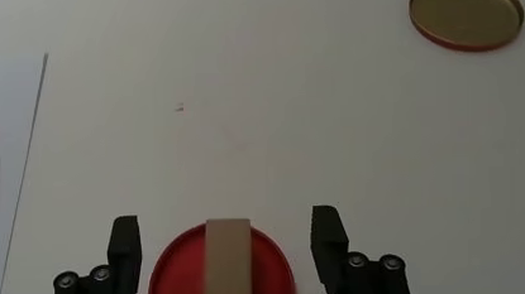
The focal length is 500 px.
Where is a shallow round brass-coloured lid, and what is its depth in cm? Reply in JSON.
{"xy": [466, 13], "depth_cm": 30.3}
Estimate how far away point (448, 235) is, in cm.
23.0
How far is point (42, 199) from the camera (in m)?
0.268
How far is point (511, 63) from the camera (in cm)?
28.3
